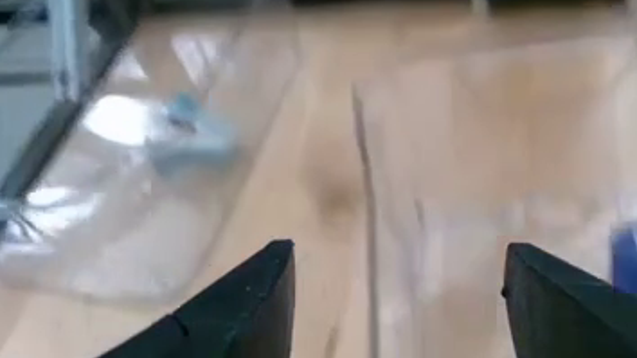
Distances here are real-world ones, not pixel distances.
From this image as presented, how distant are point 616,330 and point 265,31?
16.34 inches

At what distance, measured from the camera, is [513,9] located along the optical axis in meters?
0.423

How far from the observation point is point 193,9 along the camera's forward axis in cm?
51.2

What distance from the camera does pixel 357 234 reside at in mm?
324

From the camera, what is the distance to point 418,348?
0.897 feet

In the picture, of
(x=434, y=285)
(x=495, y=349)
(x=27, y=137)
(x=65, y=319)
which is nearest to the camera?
(x=495, y=349)

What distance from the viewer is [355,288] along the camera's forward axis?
302mm

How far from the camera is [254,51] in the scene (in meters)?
0.438

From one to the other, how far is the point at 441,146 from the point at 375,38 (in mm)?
125

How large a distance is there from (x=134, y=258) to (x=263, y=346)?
0.285 m

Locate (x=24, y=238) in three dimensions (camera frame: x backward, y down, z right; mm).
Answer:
(-379, 37, -186)

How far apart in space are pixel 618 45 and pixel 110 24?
15.79 inches

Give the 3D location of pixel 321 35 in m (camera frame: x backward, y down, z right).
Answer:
(-0.453, -0.112, 0.003)

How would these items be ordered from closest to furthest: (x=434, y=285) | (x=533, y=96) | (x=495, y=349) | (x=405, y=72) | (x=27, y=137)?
(x=495, y=349) → (x=434, y=285) → (x=533, y=96) → (x=405, y=72) → (x=27, y=137)

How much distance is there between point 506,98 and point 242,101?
18.2 centimetres

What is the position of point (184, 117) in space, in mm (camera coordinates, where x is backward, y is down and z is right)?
(-424, -44, -95)

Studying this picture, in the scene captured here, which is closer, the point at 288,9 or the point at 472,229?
the point at 472,229

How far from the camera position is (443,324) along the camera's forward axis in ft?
0.913

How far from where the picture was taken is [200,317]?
7.4cm

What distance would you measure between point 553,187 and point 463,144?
0.060 m

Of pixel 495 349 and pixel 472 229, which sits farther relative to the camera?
pixel 472 229

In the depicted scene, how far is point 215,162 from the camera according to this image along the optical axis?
38.7 centimetres

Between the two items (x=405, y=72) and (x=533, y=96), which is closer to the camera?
(x=533, y=96)
